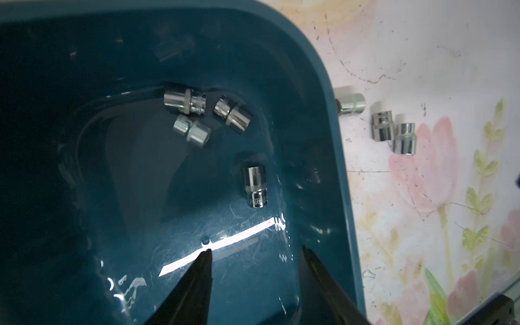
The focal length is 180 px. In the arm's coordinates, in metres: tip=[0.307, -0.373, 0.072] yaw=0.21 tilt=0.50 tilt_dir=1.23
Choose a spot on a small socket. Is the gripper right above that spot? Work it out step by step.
Small socket: pixel (383, 123)
Going straight down, the gripper lands at: (237, 222)
Error right in the image ≈ 0.135 m
Error up in the image ≈ 0.077 m
Image right, in the arm's axes = (cos(yaw), sin(yaw)) = (cos(0.21), sin(0.21)) = (0.978, 0.208)
Image up, in the arm's axes = (-sin(yaw), cos(yaw)) = (-0.208, 0.978)
Move = error right × image right + error up × image up = 0.135 × (0.978, 0.208) + 0.077 × (-0.208, 0.978) = (0.116, 0.103) m
Goal = tip + move = (0.307, -0.373) + (0.116, 0.103) = (0.423, -0.270) m
Distance to move = √(0.116² + 0.103²) = 0.155 m
Lined up (within 0.02 m)? 0.155 ≥ 0.02, so no
